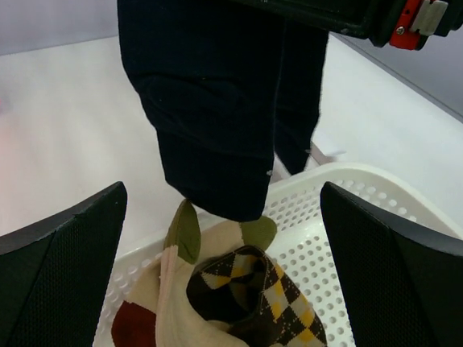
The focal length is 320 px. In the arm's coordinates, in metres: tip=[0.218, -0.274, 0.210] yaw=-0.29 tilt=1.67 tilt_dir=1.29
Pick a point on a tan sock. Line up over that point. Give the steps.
Tan sock: pixel (173, 312)
Going straight down, the gripper lands at: (204, 316)
Error right in the picture: about -0.024 m
Error up in the picture: about -0.007 m
Picture right, in the arm's axes = (cos(yaw), sin(yaw)) = (cos(-0.29), sin(-0.29)) = (0.958, -0.286)
Picture up, in the arm's axes = (-sin(yaw), cos(yaw)) = (0.286, 0.958)
Move = error right * picture right + error up * picture up = -0.024 * (0.958, -0.286) + (-0.007) * (0.286, 0.958) = (-0.025, 0.000) m
Target = tip + move = (0.218, -0.274) + (-0.025, 0.000) = (0.193, -0.274) m
Distance to move = sqrt((-0.025)^2 + 0.000^2) = 0.025 m
Already lined up (within 0.02 m)? 0.025 >= 0.02, so no
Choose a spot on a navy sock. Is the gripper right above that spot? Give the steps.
Navy sock: pixel (213, 106)
Going straight down, the gripper lands at: (204, 316)
Error right in the picture: about -0.008 m, after correcting for the viewing angle (in raw pixels, the point is right of the landing spot)
Error up in the picture: about 0.036 m
Picture right, in the arm's axes = (cos(yaw), sin(yaw)) = (cos(-0.29), sin(-0.29)) = (0.958, -0.286)
Picture up, in the arm's axes = (-sin(yaw), cos(yaw)) = (0.286, 0.958)
Move = error right * picture right + error up * picture up = -0.008 * (0.958, -0.286) + 0.036 * (0.286, 0.958) = (0.003, 0.037) m
Target = tip + move = (0.218, -0.274) + (0.003, 0.037) = (0.221, -0.237) m
Distance to move = sqrt(0.003^2 + 0.037^2) = 0.037 m
Lined up (within 0.02 m)? 0.037 >= 0.02, so no
